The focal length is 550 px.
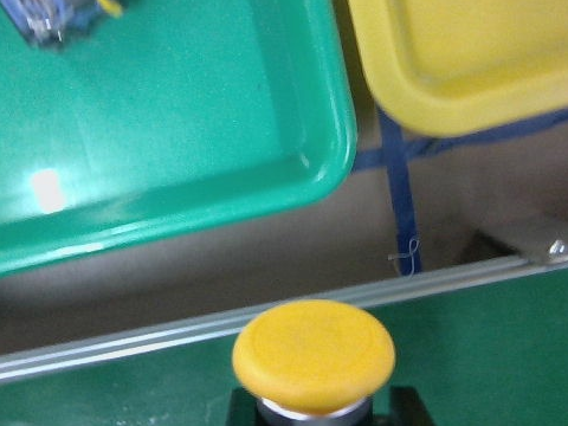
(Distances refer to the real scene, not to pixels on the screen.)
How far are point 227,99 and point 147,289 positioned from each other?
103mm

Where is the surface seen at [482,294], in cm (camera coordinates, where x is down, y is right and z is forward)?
(3.0, 7.4, 20.4)

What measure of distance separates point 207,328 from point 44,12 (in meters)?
0.148

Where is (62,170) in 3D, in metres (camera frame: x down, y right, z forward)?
(-0.020, -0.108, 0.268)

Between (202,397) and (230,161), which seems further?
(230,161)

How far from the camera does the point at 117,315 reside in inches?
11.07

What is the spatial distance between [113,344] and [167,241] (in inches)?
2.63

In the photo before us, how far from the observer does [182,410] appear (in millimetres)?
214

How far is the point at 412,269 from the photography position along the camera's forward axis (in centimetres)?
27.5

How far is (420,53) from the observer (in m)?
0.255

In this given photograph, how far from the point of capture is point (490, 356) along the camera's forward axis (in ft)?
0.684

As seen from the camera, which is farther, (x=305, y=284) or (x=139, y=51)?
(x=305, y=284)

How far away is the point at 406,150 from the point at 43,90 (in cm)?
17.5

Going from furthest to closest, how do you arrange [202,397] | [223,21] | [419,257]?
[419,257] → [223,21] → [202,397]

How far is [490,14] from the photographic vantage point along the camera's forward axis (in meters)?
0.252

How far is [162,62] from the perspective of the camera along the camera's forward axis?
10.15 inches

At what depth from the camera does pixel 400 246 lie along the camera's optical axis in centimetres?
27.3

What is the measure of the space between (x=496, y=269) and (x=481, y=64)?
10.0cm

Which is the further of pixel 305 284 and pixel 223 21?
pixel 305 284

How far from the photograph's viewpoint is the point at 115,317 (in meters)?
0.282

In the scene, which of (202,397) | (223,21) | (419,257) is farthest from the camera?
(419,257)

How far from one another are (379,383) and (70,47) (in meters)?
0.209

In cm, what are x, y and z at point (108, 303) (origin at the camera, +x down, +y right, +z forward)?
(4.6, -9.0, 28.0)
